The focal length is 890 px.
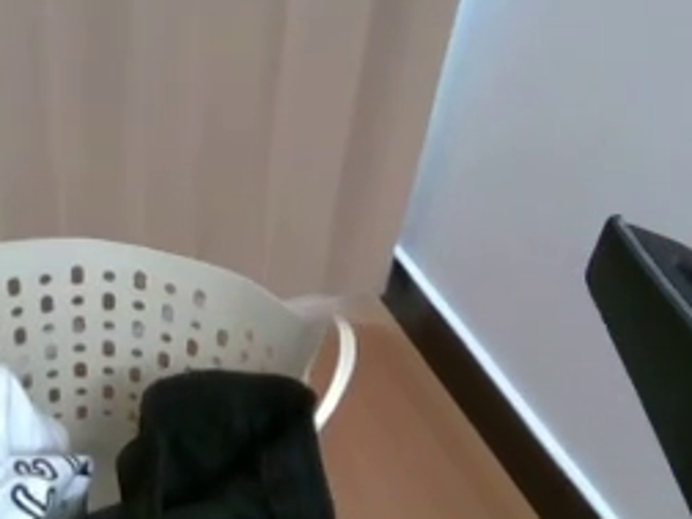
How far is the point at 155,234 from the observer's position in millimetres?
1192

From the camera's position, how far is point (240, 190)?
47.43 inches

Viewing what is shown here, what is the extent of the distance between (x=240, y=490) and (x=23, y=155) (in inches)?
21.67

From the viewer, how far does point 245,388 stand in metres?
0.741

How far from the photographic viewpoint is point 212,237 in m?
1.244

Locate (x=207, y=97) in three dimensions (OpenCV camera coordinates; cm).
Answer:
(-17.1, -19.8, 108.9)

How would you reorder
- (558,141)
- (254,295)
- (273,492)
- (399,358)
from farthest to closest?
(399,358), (558,141), (254,295), (273,492)

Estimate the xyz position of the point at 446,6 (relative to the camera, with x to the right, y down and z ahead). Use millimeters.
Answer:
(118, -306, 1128)

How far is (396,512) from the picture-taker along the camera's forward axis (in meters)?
1.124

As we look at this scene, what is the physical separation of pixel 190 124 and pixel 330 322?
0.418 metres

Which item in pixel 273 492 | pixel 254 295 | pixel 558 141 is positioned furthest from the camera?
pixel 558 141

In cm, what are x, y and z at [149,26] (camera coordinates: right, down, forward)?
(-22.1, -26.2, 99.0)

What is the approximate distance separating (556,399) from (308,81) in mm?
494

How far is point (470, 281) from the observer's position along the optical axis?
4.069 feet

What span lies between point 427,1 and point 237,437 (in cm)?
63.3

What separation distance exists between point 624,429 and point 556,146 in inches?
12.75

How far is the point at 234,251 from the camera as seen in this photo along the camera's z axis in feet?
4.177

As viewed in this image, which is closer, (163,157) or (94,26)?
(94,26)

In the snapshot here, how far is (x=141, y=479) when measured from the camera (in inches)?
26.42

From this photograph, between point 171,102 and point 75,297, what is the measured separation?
0.902 feet

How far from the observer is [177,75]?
104.9cm

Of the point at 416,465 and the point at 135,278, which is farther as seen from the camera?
the point at 416,465
